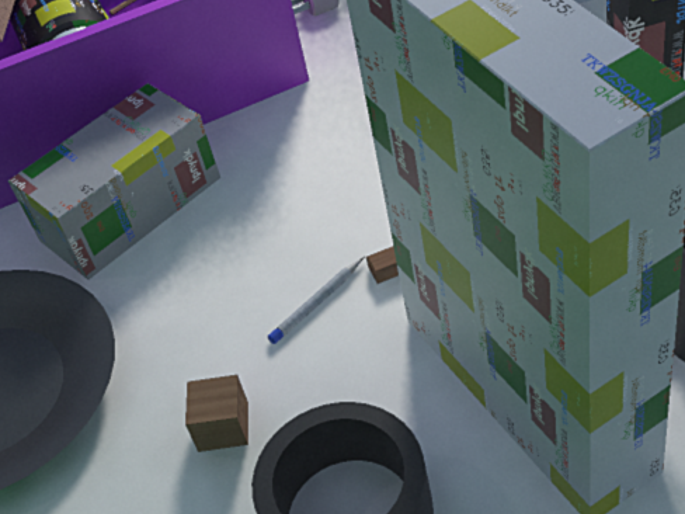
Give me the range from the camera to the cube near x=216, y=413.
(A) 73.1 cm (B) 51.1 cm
A
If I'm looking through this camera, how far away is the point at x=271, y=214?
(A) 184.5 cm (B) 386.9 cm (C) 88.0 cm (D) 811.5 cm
C
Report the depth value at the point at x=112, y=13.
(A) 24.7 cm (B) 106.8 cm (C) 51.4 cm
B
